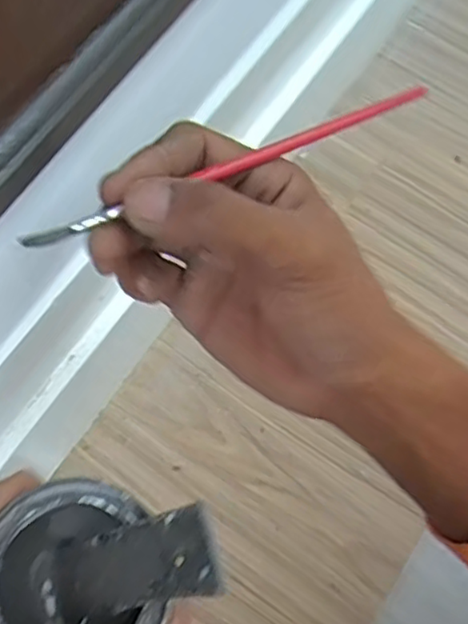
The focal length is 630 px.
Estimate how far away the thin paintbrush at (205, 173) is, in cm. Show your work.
Opposite edges: (24, 247), (427, 91)
Actual size parallel to the image plane ≈ 17.1 cm
Size in the image = √((427 − 24)² + (247 − 91)²) = 432 px
Distance = focal length × actual size / size in the image = 630 × 17.1 / 432 = 24.9 cm
